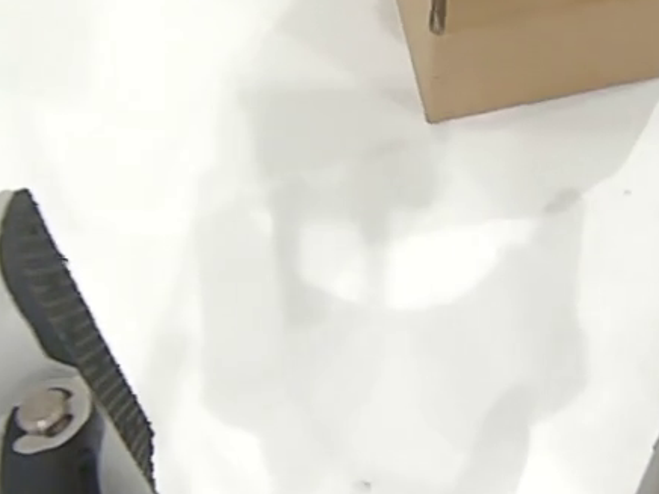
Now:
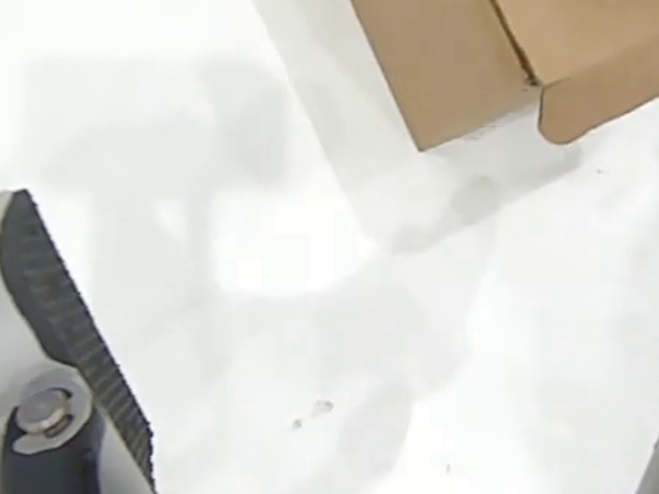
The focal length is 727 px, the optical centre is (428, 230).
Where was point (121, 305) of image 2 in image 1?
[150, 411]
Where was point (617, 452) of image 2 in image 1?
out of view
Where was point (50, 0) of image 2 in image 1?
[47, 137]
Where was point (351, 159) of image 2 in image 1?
[349, 229]
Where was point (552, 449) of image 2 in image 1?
out of view
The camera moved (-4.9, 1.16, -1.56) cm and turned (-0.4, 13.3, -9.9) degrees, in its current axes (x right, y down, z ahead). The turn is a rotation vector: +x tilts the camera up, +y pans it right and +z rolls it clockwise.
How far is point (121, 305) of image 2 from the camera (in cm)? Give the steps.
In image 1: (150, 411)
Lens distortion: small
Without the rotation = (150, 411) rotated by (0.4, -13.3, 9.9) degrees = (-97, 357)
Disparity in x = -97 − 121 = -218 px
Pixels from centre = -97 − 428 = -525 px
Depth = (focal length × move right − pixels from centre × move ahead) / disparity = (727 × (-4.9) − (-525) × (-1.56)) / (-218) = (-3562.3 − 819) / (-218) = -4381.3 / (-218) = 20.1 cm
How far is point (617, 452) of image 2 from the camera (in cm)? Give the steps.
In image 1: out of view, so can't triangulate
Depth by eye ≈ 24.2 cm
